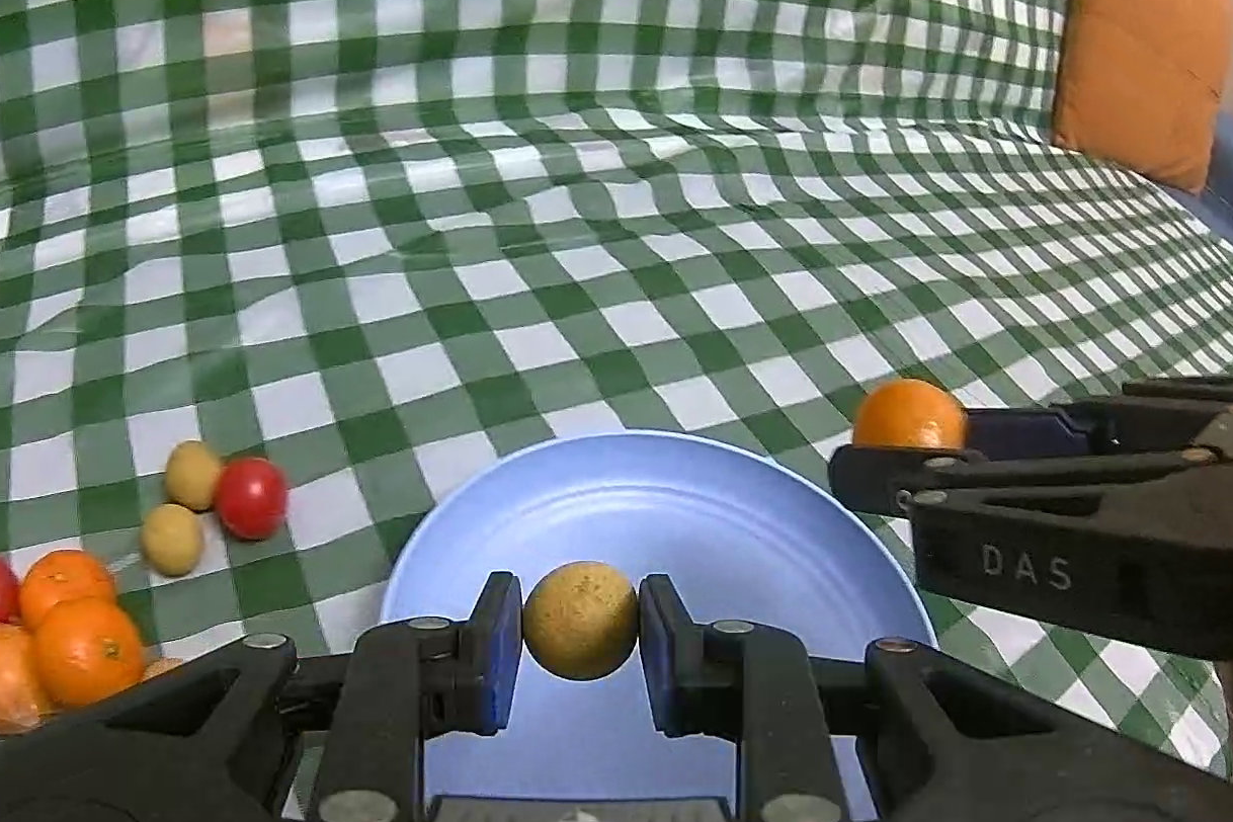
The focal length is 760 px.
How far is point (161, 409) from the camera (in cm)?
30.4
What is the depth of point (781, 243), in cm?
48.8
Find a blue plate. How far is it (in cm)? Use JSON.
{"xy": [747, 540], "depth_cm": 30.3}
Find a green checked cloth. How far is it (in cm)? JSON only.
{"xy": [382, 114], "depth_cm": 51.1}
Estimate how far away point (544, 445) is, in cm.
29.4
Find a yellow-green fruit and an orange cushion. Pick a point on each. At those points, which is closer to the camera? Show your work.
Yellow-green fruit: pixel (579, 622), depth ≈ 13.4 cm
Orange cushion: pixel (1147, 19), depth ≈ 77.6 cm
Compare the depths: 13.4 < 77.6
Closer to the camera: yellow-green fruit
